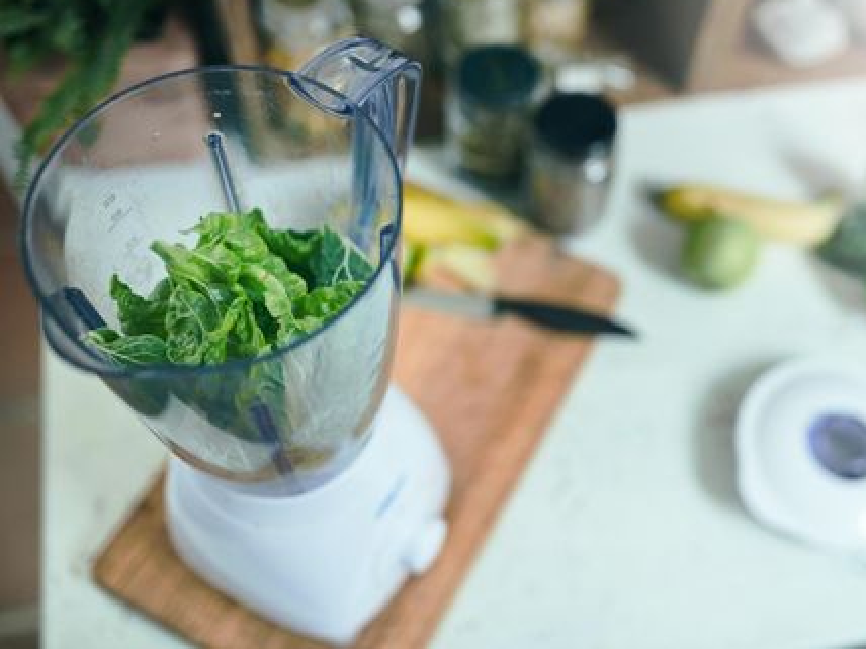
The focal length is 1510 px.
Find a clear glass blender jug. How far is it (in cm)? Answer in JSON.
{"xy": [233, 168], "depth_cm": 83.8}
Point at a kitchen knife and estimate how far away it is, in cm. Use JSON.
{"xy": [518, 310], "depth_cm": 100.5}
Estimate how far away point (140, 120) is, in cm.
79.9
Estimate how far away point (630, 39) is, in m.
1.189
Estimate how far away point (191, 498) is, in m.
0.834
